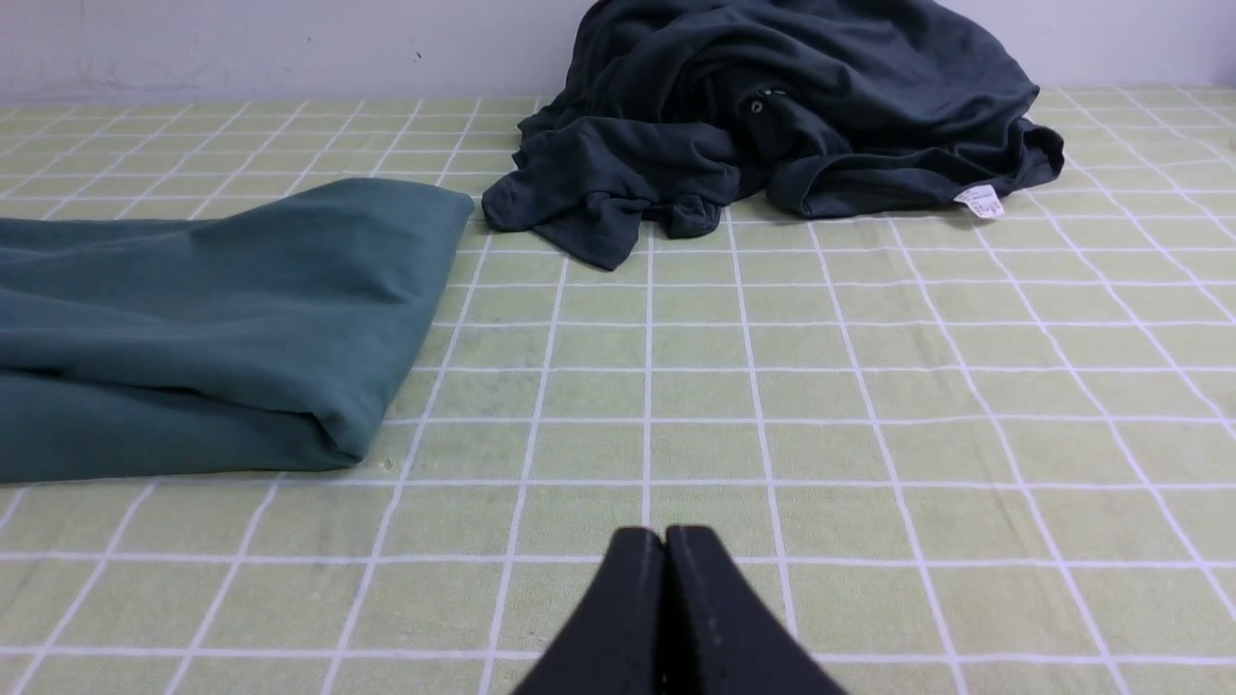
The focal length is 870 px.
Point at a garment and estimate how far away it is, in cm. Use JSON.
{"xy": [772, 116], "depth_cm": 51.3}
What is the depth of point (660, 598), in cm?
9.5
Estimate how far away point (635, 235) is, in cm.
49.7
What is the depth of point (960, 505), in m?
0.329
